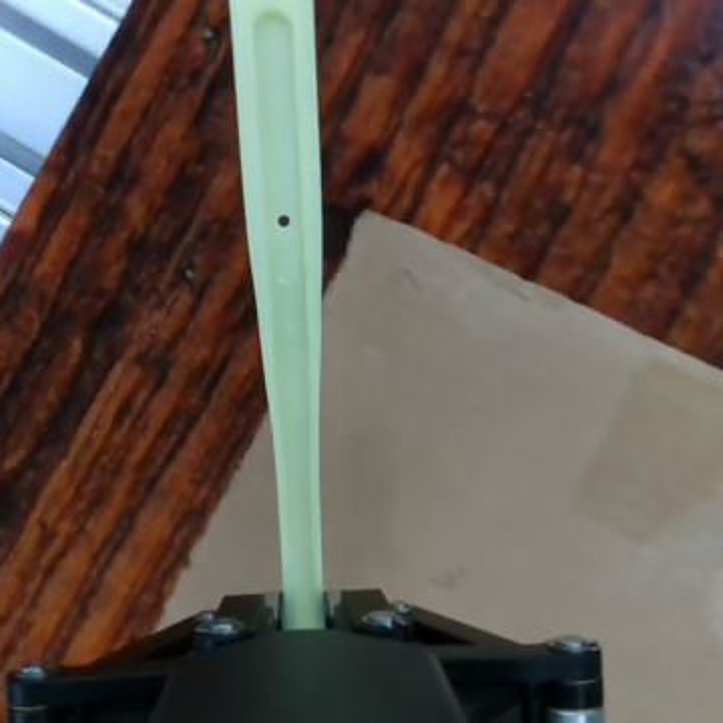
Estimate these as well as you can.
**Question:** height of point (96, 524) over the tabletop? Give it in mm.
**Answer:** 0

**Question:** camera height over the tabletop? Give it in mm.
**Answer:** 312

